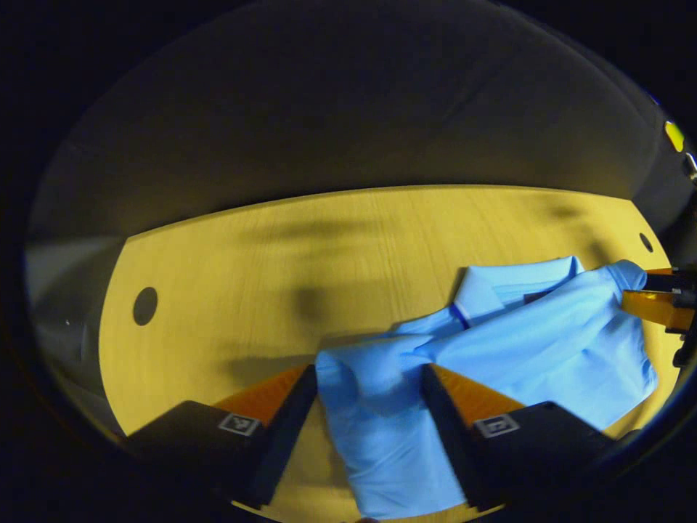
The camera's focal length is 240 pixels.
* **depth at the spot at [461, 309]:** 167 millimetres
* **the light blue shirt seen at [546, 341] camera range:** 128 millimetres
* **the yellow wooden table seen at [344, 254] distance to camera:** 214 millimetres
